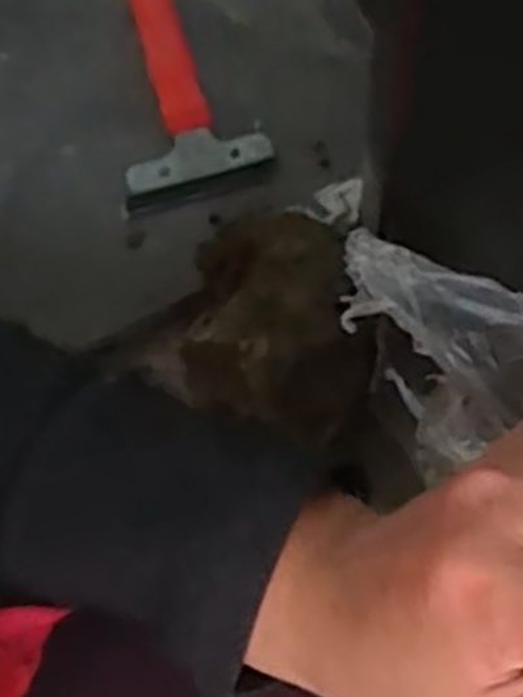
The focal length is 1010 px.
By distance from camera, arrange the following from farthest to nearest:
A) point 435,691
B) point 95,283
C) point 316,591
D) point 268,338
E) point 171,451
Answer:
1. point 95,283
2. point 268,338
3. point 171,451
4. point 316,591
5. point 435,691

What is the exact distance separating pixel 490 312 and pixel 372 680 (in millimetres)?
126

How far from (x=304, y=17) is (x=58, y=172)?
0.26 metres

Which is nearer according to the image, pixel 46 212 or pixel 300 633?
pixel 300 633

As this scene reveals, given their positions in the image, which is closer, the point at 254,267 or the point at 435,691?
the point at 435,691

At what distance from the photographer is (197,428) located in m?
0.35

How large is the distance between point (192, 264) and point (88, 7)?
0.859 ft

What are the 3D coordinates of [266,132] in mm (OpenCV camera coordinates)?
(4, -166, 767)

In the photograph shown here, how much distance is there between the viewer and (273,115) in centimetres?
77.2

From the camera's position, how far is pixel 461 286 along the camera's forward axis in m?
0.34

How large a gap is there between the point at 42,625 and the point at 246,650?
0.10m

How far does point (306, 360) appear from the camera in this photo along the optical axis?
61.1 centimetres

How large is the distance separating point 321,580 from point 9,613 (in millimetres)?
119

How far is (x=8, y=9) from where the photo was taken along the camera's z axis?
0.82 meters

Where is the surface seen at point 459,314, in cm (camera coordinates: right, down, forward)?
(6.7, -1.2, 33.7)

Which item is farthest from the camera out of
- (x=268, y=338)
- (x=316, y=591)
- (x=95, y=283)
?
(x=95, y=283)

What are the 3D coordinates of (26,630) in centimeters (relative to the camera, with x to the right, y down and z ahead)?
(-7.9, 9.5, 35.8)

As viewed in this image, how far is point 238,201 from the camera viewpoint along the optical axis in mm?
748

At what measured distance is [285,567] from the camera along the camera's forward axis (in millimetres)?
295

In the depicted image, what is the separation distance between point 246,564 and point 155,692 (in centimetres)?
8.1

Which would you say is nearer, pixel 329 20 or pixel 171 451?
pixel 171 451

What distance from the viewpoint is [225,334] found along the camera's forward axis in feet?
2.06

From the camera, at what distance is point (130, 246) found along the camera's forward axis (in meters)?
0.73
